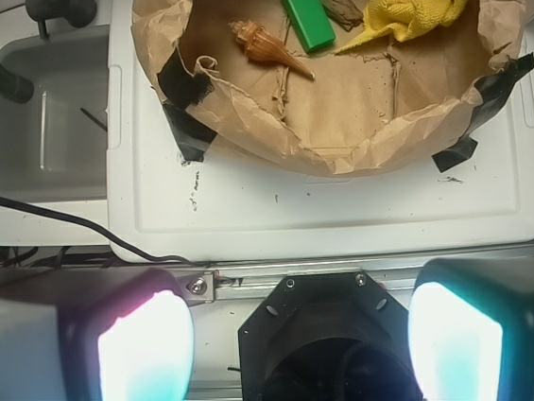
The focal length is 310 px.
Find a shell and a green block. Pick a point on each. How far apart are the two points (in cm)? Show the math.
Shell: at (267, 46), depth ≈ 26.4 cm
Green block: at (307, 13), depth ≈ 27.7 cm
Offset in the image plane ≈ 5.1 cm
Depth offset = 27.7 - 26.4 = 1.3 cm
Total distance = sqrt(offset in the image plane^2 + depth offset^2) = sqrt(5.1^2 + 1.3^2) = 5.3 cm
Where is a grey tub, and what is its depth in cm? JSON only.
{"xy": [47, 128], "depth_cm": 38.2}
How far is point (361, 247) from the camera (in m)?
0.28
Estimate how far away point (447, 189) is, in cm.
28.1
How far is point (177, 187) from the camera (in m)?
0.29
